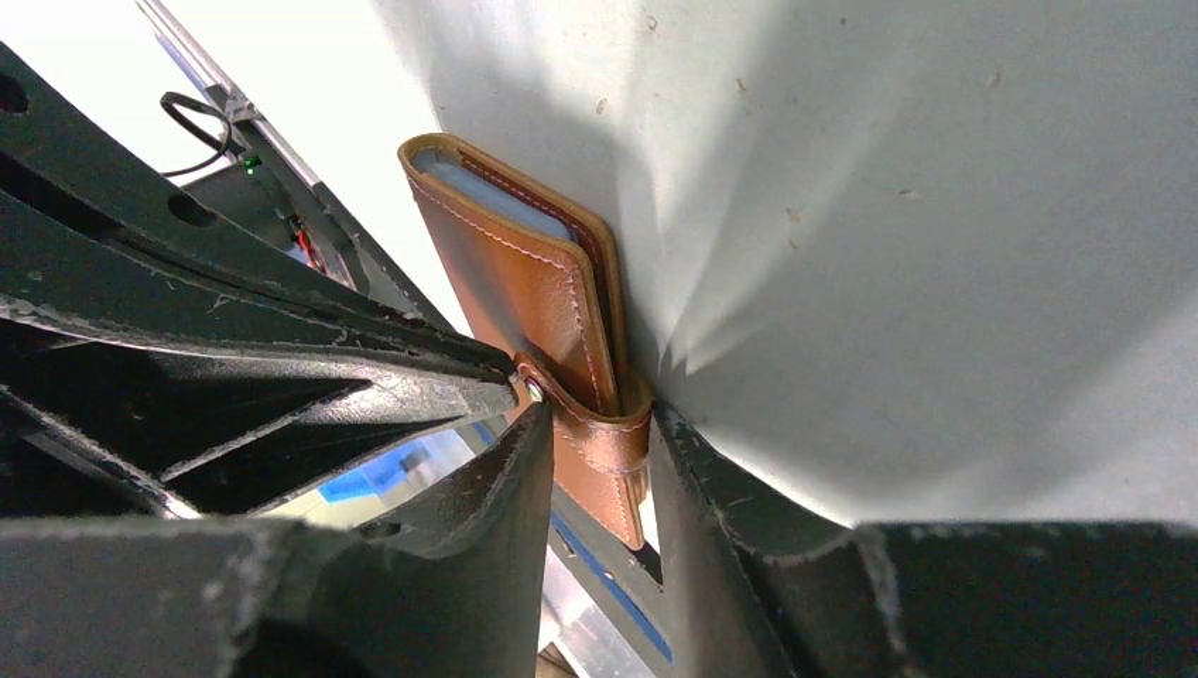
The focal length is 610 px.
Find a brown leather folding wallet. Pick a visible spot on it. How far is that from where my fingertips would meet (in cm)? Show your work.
Where the fingertips would meet: pixel (601, 411), depth ≈ 14.9 cm
Brown leather folding wallet: pixel (526, 247), depth ≈ 12.5 cm
Forward = object depth − fingertip depth = 12.5 − 14.9 = -2.4 cm
Right of the fingertips ≈ -1.5 cm
Down from the fingertips ≈ -3.6 cm
Distance = √(forward² + right² + down²) = √((-2.4)² + (-1.5)² + (-3.6)²) = 4.6 cm
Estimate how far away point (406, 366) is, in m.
0.14
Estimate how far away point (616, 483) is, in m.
0.15
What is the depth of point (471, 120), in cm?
14.4
